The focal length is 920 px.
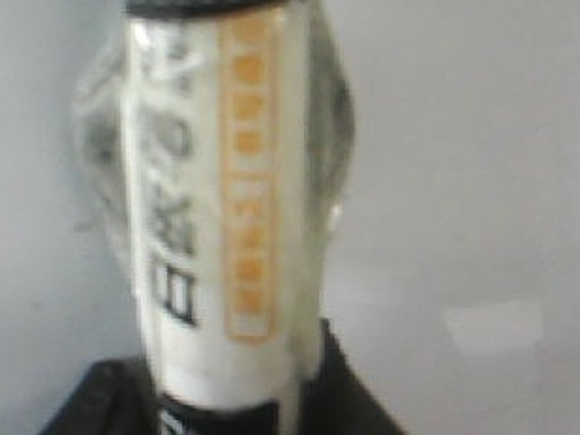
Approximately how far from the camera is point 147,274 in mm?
93

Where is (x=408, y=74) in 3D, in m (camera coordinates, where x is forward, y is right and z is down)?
(0.111, 0.014, -0.017)

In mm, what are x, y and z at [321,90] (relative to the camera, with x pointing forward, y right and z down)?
(104, 4, -14)

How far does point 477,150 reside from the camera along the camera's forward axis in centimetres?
11.7

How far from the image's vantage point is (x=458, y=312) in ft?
0.421

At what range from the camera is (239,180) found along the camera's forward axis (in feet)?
0.266

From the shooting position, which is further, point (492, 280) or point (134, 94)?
point (492, 280)

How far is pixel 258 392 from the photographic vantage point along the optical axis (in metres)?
0.092

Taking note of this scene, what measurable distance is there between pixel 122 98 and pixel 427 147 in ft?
0.148

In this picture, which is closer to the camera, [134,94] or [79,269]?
[134,94]

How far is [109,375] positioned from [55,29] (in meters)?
0.043

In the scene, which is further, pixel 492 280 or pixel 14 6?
pixel 492 280

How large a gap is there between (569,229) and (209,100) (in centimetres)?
6.5

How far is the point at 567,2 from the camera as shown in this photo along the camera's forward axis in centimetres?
10.9

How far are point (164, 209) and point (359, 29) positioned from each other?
37 millimetres

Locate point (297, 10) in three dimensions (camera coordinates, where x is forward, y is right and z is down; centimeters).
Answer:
(7.6, 0.1, -1.7)

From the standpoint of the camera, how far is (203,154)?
3.15 inches

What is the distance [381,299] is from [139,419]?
0.038m

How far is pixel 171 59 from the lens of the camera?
0.252 ft

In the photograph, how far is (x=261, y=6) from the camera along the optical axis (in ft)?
0.244
